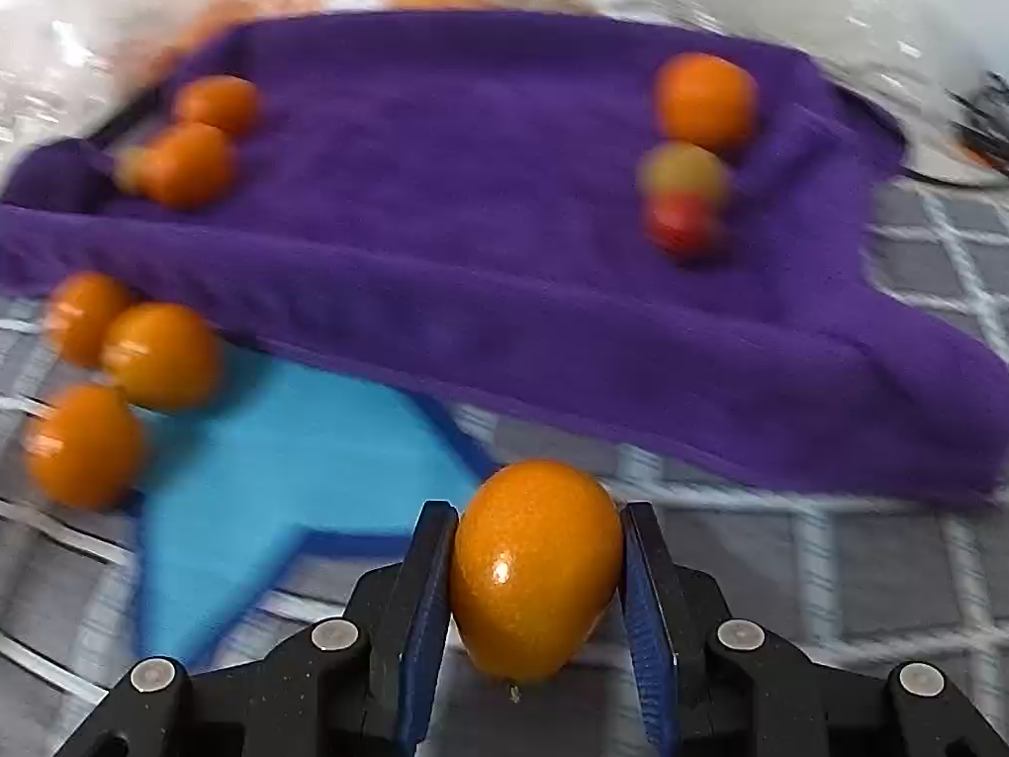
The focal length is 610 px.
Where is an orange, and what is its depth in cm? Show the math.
Position in the image: (538, 541)
Edges: (456, 534), (604, 608)
Span in pixels = √((604 - 456)² + (608 - 534)²) = 165 px
Real span ≈ 2.9 cm
Depth = focal length · real span / span in pixels = 610 · 2.9 / 165 = 10.7 cm
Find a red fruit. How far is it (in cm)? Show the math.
Position in the image: (682, 225)
Edges: (645, 227), (720, 227)
Span in pixels = 720 - 645 = 75 px
Real span ≈ 2.3 cm
Depth = focal length · real span / span in pixels = 610 · 2.3 / 75 = 18.7 cm
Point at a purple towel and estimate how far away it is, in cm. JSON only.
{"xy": [428, 220], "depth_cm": 20.3}
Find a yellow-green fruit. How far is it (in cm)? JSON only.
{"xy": [676, 166], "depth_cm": 18.9}
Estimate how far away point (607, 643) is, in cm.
11.6
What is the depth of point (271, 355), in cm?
16.8
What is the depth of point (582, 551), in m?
0.099
